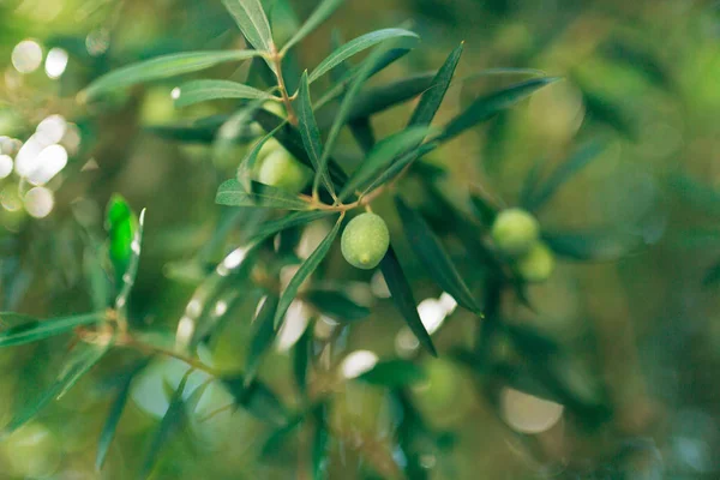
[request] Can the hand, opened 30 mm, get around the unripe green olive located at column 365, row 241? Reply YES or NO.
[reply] YES
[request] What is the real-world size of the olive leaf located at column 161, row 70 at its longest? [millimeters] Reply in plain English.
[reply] Around 52 mm, longest side.
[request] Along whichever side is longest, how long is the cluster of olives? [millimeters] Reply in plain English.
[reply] It measures roughly 30 mm.
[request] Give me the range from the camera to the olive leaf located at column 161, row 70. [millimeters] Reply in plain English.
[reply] That's 280 mm.
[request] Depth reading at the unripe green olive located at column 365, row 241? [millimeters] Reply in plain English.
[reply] Roughly 285 mm from the viewpoint.
